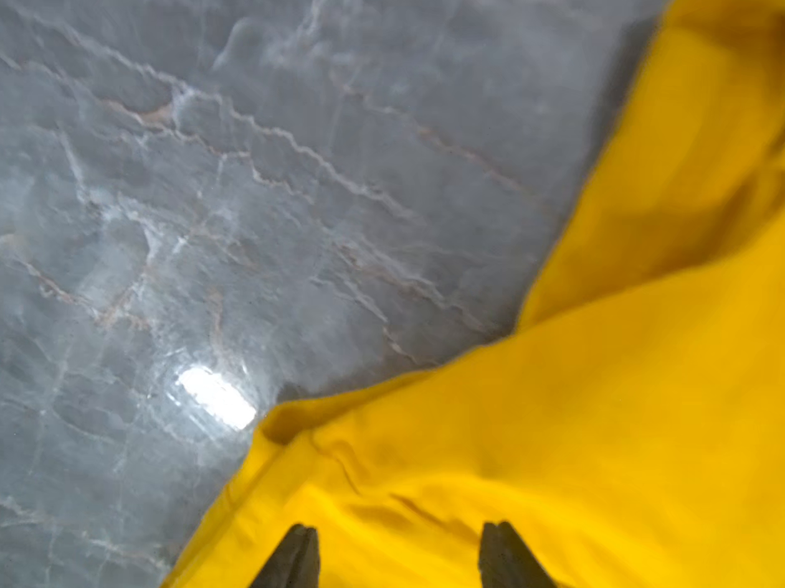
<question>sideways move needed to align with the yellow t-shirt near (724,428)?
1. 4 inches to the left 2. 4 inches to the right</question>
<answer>2. 4 inches to the right</answer>
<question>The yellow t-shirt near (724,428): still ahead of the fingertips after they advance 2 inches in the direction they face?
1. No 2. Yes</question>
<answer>1. No</answer>
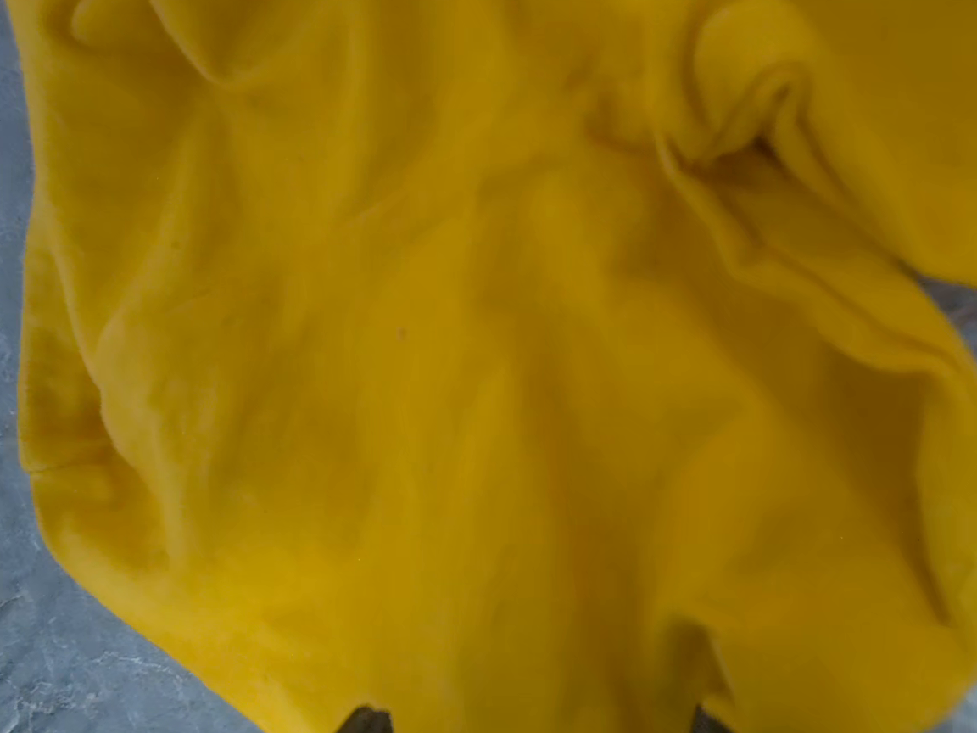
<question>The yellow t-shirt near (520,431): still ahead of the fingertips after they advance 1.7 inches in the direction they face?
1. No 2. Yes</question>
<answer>1. No</answer>
